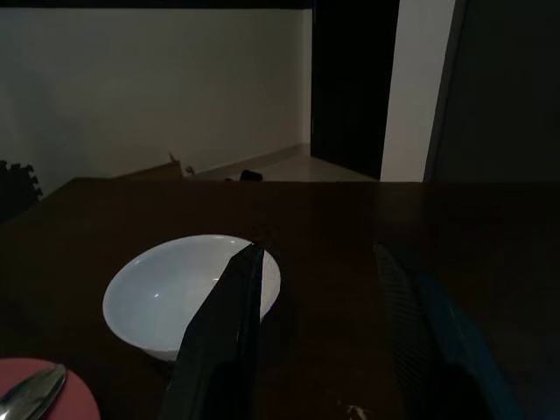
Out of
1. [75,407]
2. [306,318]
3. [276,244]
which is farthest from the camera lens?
[276,244]

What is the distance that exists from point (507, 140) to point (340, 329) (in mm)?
738

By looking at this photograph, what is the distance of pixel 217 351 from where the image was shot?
6.5 centimetres

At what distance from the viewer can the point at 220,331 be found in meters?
0.068

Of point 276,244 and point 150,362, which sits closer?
point 150,362

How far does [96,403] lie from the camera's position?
25.4 centimetres

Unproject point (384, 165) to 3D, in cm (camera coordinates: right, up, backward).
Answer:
(28.7, 11.1, -98.7)

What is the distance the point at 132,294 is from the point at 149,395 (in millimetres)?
85

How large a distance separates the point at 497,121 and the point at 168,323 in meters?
0.843

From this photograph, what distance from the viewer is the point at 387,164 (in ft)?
3.215

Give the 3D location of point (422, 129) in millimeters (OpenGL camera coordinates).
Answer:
(354, 191, -892)

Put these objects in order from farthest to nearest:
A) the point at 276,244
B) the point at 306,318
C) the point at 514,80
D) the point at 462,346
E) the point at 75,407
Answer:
the point at 514,80
the point at 276,244
the point at 306,318
the point at 75,407
the point at 462,346

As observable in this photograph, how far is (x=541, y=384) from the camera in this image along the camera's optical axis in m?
0.268

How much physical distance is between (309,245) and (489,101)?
2.142 ft

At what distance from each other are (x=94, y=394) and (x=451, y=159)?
89.4cm

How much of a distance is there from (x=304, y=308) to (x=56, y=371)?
209 millimetres

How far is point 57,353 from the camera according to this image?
0.296m

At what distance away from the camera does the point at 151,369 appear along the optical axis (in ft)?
0.925

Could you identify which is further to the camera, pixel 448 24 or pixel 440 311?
pixel 448 24

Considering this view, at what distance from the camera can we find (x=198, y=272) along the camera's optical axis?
35.5 centimetres

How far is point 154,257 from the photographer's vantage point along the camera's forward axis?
13.53 inches

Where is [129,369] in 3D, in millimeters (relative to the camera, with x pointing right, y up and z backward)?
(-122, -131, -281)

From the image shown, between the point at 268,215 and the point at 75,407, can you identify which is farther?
the point at 268,215
